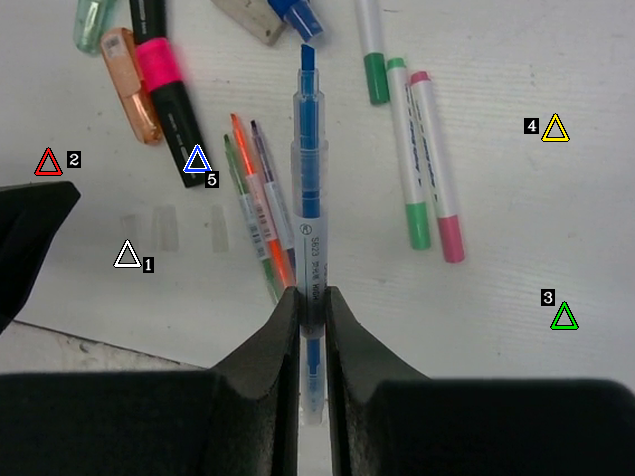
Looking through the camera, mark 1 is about 349 millimetres away.
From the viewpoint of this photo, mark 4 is 263 millimetres away.
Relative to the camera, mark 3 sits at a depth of 276 millimetres.
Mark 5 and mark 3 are 266 millimetres apart.
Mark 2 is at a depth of 356 millimetres.
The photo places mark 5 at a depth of 311 millimetres.
